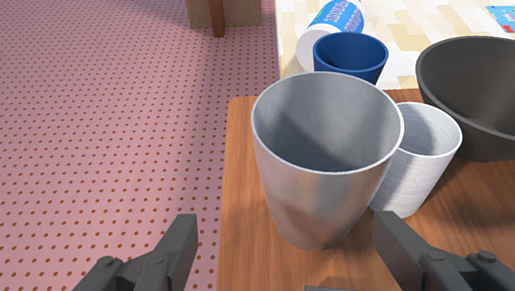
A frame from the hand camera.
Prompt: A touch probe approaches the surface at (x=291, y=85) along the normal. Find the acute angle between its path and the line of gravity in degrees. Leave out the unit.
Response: 89

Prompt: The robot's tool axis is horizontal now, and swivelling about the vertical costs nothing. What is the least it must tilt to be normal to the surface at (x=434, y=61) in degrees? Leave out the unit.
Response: 29

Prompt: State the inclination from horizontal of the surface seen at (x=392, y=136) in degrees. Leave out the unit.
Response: 88

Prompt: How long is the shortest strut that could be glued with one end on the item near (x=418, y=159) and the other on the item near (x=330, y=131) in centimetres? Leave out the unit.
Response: 0.5

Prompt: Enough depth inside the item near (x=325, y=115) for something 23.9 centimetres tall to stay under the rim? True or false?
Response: false

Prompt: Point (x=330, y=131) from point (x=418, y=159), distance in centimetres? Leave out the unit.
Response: 6.9

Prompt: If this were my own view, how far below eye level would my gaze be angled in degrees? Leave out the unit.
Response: 48

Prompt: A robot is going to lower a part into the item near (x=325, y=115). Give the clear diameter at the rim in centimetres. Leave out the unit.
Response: 8.9

